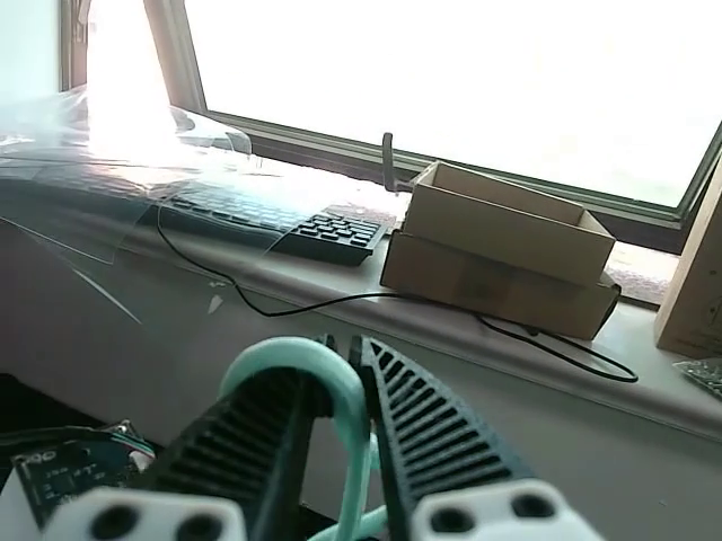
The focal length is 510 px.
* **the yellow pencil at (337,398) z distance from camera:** Not found.
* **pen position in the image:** Not in view.
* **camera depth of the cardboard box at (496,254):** 35cm.
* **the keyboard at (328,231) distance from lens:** 43cm.
